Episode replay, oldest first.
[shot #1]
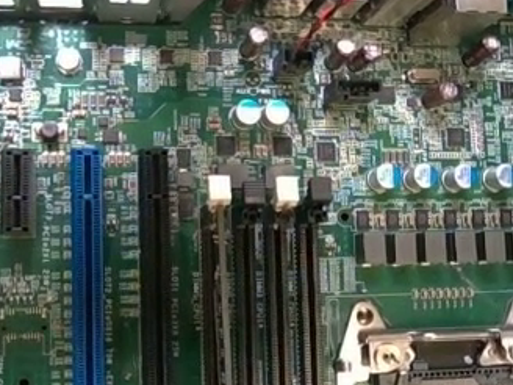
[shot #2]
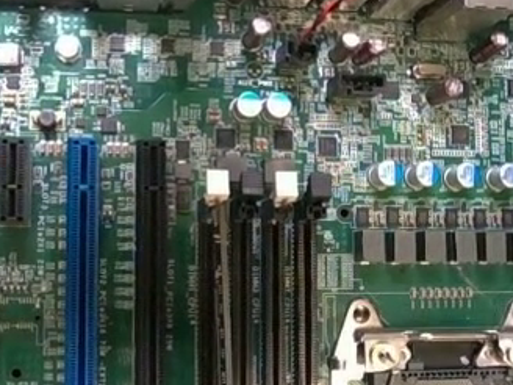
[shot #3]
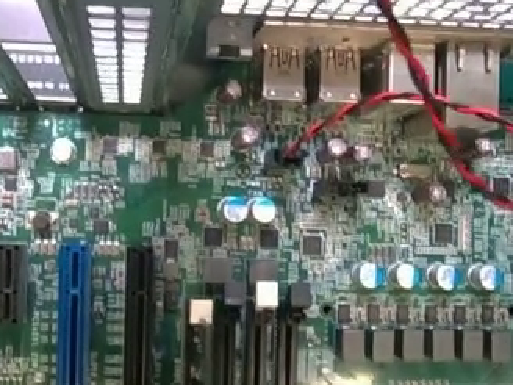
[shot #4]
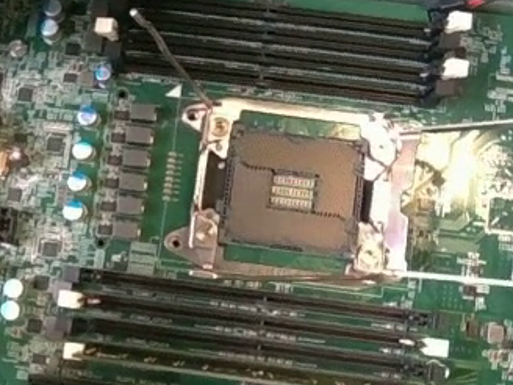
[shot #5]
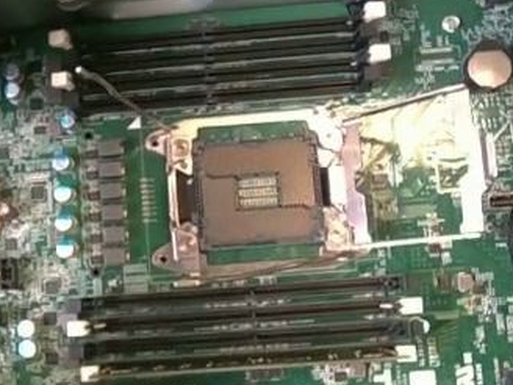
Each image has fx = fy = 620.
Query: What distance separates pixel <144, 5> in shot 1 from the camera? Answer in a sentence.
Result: From the lens, pixel <144, 5> in shot 1 is about 18.7 centimeters away.
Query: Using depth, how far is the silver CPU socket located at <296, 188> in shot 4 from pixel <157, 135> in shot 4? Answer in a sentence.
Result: Taking depth into account, the silver CPU socket located at <296, 188> in shot 4 and pixel <157, 135> in shot 4 are 6.5 centimeters apart.
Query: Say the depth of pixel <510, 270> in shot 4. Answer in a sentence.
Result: Seen from the camera, pixel <510, 270> in shot 4 lies at a depth of 27.5 centimeters.
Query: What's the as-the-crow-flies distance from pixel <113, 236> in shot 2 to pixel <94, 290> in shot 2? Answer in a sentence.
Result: The real-world distance between pixel <113, 236> in shot 2 and pixel <94, 290> in shot 2 is approximately 1.9 centimeters.
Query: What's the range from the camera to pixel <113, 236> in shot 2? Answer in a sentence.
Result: The camera's distance to pixel <113, 236> in shot 2 comes out to 18.6 centimeters.
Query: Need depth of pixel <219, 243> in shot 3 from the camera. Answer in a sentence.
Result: The depth of pixel <219, 243> in shot 3 is 20.3 centimeters.
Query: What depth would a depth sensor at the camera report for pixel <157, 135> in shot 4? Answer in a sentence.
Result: The depth at pixel <157, 135> in shot 4 is 27.0 centimeters.
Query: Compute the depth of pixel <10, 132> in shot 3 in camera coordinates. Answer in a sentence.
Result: Pixel <10, 132> in shot 3 has a depth from the camera of 19.2 centimeters.
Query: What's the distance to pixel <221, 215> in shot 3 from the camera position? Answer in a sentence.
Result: The depth at pixel <221, 215> in shot 3 is 20.1 centimeters.
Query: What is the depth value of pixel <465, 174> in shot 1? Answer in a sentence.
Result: Along the camera's viewing axis, pixel <465, 174> in shot 1 is 21.2 centimeters out.
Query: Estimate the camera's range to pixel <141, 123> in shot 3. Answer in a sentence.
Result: Pixel <141, 123> in shot 3 sits 20.1 centimeters from the camera.
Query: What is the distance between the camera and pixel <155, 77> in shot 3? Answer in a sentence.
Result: The distance between the lens and pixel <155, 77> in shot 3 is 15.7 centimeters.
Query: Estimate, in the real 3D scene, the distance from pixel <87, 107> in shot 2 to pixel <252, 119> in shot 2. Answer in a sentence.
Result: Between pixel <87, 107> in shot 2 and pixel <252, 119> in shot 2, the distance is 5.2 centimeters.
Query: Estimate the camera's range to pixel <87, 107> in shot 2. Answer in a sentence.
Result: The distance from the camera to pixel <87, 107> in shot 2 is 18.8 centimeters.
